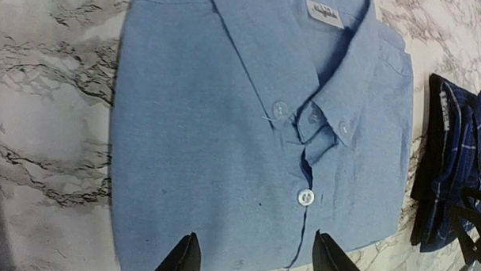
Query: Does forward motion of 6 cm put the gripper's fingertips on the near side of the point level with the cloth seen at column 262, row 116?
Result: yes
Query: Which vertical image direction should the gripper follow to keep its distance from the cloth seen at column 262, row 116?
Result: down
